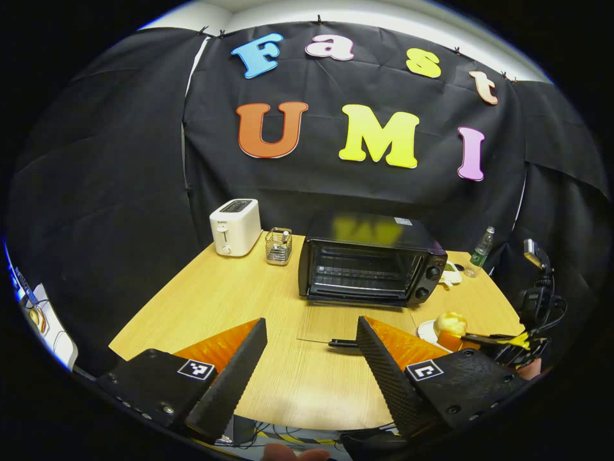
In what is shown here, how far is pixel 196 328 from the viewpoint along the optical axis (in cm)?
34.3

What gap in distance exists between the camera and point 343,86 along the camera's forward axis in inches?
24.41

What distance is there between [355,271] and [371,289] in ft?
0.223

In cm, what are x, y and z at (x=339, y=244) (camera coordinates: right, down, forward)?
(6.1, 3.0, 38.5)

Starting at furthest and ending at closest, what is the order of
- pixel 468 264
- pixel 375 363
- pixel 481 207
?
pixel 481 207 → pixel 468 264 → pixel 375 363

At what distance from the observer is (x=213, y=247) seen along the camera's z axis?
659 millimetres

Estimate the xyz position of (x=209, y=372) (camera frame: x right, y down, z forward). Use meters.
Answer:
(-0.045, 0.070, 0.061)

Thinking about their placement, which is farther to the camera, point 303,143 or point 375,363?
point 303,143

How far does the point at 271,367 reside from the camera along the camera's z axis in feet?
0.934

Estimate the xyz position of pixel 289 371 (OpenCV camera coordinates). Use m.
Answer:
(-0.035, 0.281, 0.279)

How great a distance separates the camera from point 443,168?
0.673 meters

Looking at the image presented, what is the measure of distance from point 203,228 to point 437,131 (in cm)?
116.2

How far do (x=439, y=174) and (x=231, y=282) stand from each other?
87.3cm

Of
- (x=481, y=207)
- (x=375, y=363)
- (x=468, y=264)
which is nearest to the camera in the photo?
(x=375, y=363)

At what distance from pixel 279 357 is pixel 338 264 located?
0.967 feet

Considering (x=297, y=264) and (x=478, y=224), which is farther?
(x=478, y=224)

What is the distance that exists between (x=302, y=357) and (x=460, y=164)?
942mm

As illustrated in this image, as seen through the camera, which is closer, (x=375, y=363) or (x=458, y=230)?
(x=375, y=363)

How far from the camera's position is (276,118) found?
0.699 meters

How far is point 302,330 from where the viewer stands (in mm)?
377

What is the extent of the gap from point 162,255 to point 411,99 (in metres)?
1.291

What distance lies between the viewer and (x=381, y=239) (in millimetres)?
398

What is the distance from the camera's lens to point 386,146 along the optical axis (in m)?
0.703
